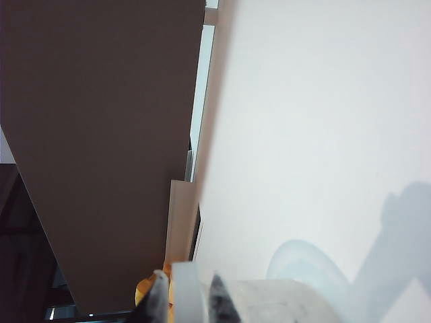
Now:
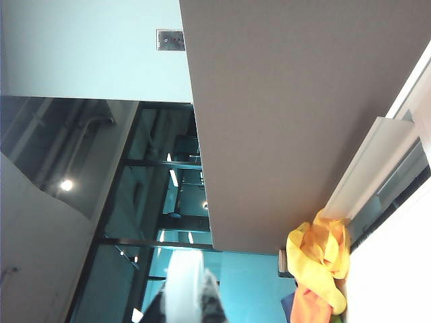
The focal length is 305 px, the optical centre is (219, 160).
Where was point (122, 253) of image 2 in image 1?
out of view
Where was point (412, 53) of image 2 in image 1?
[182, 137]
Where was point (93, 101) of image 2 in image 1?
out of view
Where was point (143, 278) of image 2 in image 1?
out of view
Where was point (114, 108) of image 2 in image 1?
out of view
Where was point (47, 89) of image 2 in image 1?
out of view
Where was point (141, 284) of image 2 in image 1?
out of view
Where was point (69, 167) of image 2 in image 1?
out of view
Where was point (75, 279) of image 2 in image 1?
out of view
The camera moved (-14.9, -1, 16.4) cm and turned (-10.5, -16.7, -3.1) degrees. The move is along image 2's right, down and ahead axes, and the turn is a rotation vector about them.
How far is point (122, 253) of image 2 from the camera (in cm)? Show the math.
Match in image 1: out of view, so can't triangulate
Depth: about 386.5 cm
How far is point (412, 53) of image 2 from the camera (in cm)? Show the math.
Match in image 1: (182, 137)
Lens distortion: small
With the camera's turn undone = (182, 137) rotated by (10.5, 16.7, 3.1) degrees = (275, 79)
Shift in x = 275 - 412 = -137 px
Pixels from centre = 275 - 219 = 56 px
Depth = (focal length * move right - pixels from centre * move ahead) / shift = (305 * (-14.9) - 56 * 16.4) / (-137) = (-4544.5 - 918.4) / (-137) = -5462.9 / (-137) = 39.9 cm
